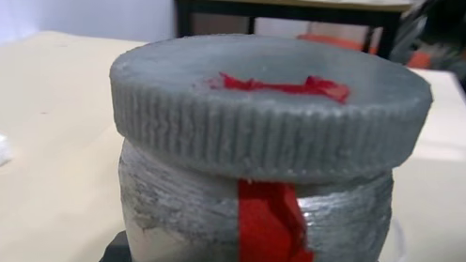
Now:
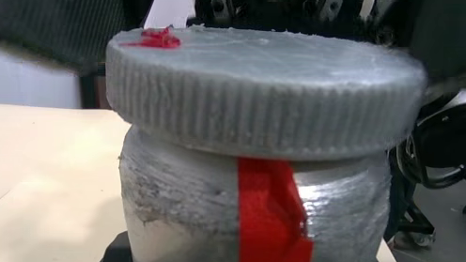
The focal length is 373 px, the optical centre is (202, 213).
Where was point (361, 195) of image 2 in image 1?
moved
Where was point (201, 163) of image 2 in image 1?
moved
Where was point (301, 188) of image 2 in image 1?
moved
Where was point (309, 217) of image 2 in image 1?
moved
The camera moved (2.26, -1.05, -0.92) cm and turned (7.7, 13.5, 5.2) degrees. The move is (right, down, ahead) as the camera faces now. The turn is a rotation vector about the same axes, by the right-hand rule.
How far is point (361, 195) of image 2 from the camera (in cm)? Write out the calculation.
Same point in image 1: it moved, so can't triangulate
Estimated depth ≈ 5.7 cm
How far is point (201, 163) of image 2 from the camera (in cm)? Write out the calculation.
Same point in image 1: it moved, so can't triangulate
Estimated depth ≈ 5.4 cm
